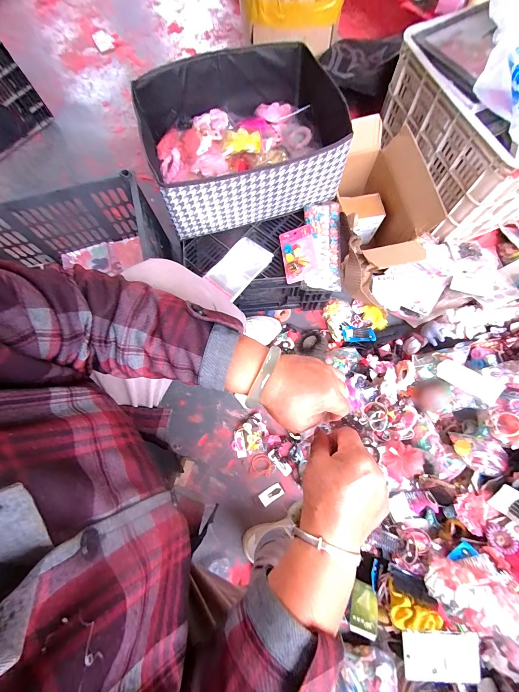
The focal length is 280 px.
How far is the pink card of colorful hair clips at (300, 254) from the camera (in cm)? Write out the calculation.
Edges: (294, 229), (303, 280)
True size ≈ 12.5 cm
Size in pixels = √((303 − 294)² + (280 − 229)²) = 52 px
Depth = focal length × true size / size in pixels = 280 × 12.5 / 52 = 67.3 cm
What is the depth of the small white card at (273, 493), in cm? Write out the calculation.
Edges: (260, 502), (282, 487)
True size ≈ 6.6 cm
Size in pixels = √((282 − 260)² + (502 − 487)²) = 27 px
Depth = focal length × true size / size in pixels = 280 × 6.6 / 27 = 68.4 cm
